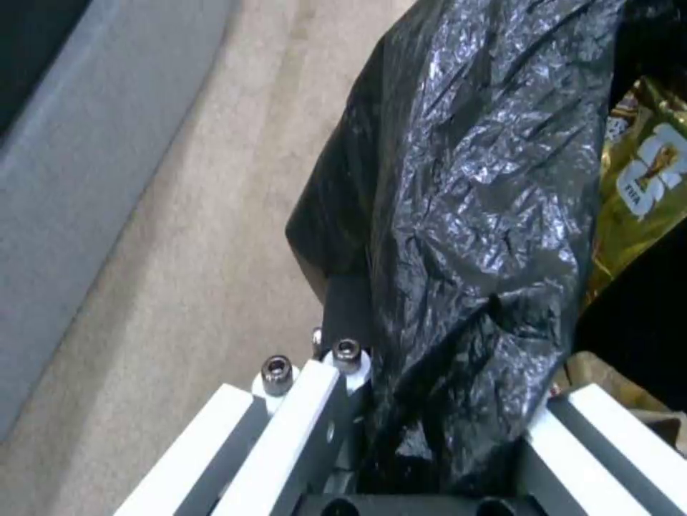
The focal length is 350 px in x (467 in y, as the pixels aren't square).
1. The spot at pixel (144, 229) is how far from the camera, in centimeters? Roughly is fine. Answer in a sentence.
It's about 51 cm away.
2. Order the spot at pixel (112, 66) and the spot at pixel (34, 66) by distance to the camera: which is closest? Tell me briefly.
Should be the spot at pixel (34, 66).
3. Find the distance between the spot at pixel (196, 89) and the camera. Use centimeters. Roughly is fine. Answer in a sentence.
It's about 61 cm away.
